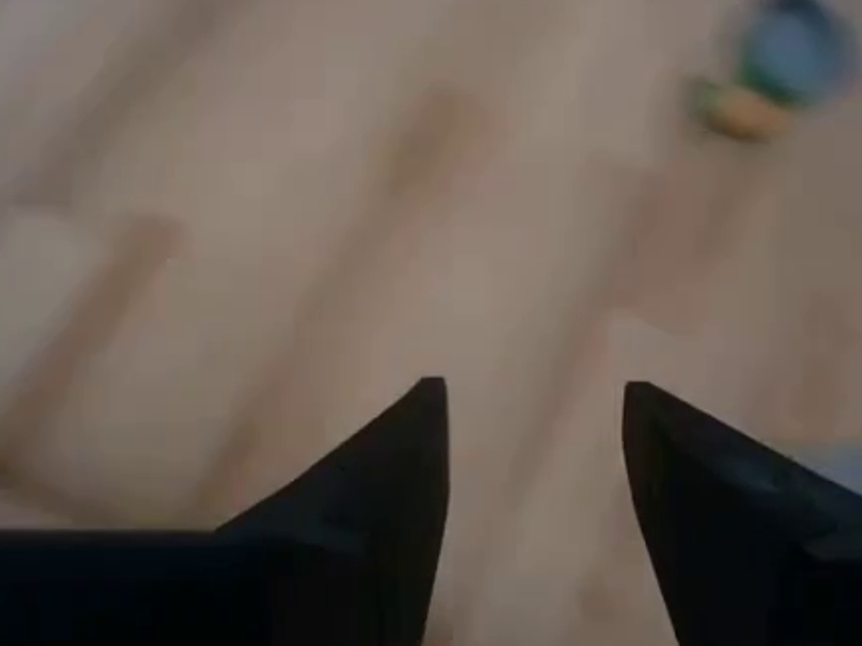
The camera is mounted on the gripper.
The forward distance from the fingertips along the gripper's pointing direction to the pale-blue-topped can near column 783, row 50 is 27.2 centimetres.
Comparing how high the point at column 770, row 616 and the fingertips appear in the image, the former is lower.
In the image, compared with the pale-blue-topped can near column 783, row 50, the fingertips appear lower.
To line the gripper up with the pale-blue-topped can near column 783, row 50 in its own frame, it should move 14.6 centimetres to the right and 6.6 centimetres up.
